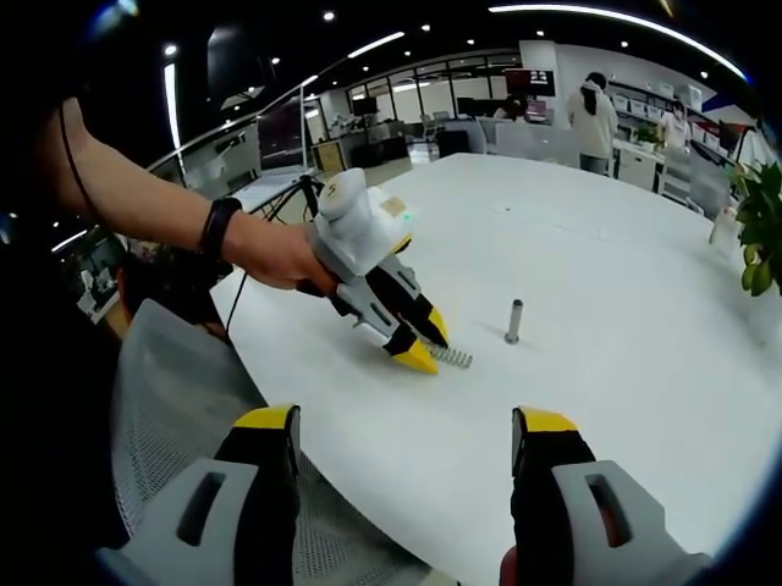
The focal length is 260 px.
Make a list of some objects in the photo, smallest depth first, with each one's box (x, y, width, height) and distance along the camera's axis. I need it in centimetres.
black wristband: [199, 198, 43, 62], 19.3 cm
metal cylinder: [505, 299, 18, 45], 27.0 cm
computer monitor: [257, 94, 47, 81], 56.4 cm
gray mesh chair: [477, 117, 22, 37], 181.0 cm
computer monitor: [527, 100, 19, 18], 219.9 cm
computer monitor: [457, 98, 23, 18], 402.4 cm
computer monitor: [353, 96, 25, 20], 414.8 cm
gray mesh chair: [420, 114, 17, 28], 473.2 cm

